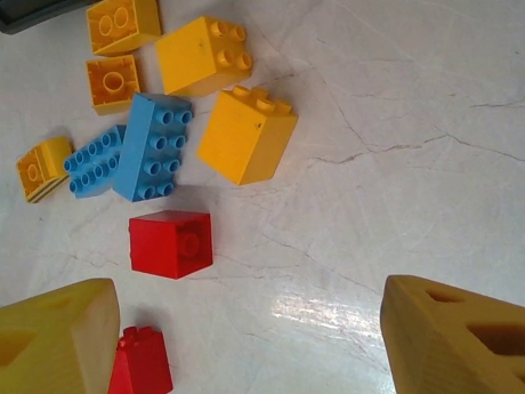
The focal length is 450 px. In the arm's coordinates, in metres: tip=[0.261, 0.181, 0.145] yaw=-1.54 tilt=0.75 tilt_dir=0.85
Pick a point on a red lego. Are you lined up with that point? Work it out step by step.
Red lego: pixel (169, 240)
Going straight down, the gripper lands at: (415, 214)
Error right in the image ≈ -0.126 m
Error up in the image ≈ -0.020 m
Image right, in the arm's axes = (cos(yaw), sin(yaw)) = (cos(-1.54), sin(-1.54)) = (0.031, -1.000)
Image up, in the arm's axes = (-sin(yaw), cos(yaw)) = (1.000, 0.031)
Move = error right × image right + error up × image up = -0.126 × (0.031, -1.000) + (-0.020) × (1.000, 0.031) = (-0.024, 0.125) m
Goal = tip + move = (0.261, 0.181) + (-0.024, 0.125) = (0.237, 0.306) m
Length of the move = √((-0.024)² + 0.125²) = 0.127 m
Lined up (within 0.02 m)? 0.127 ≥ 0.02, so no
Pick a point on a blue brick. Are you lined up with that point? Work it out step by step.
Blue brick: pixel (159, 117)
Going straight down, the gripper lands at: (415, 214)
Error right in the image ≈ -0.134 m
Error up in the image ≈ 0.049 m
Image right, in the arm's axes = (cos(yaw), sin(yaw)) = (cos(-1.54), sin(-1.54)) = (0.031, -1.000)
Image up, in the arm's axes = (-sin(yaw), cos(yaw)) = (1.000, 0.031)
Move = error right × image right + error up × image up = -0.134 × (0.031, -1.000) + 0.049 × (1.000, 0.031) = (0.045, 0.136) m
Goal = tip + move = (0.261, 0.181) + (0.045, 0.136) = (0.306, 0.317) m
Length of the move = √(0.045² + 0.136²) = 0.143 m
Lined up (within 0.02 m)? 0.143 ≥ 0.02, so no
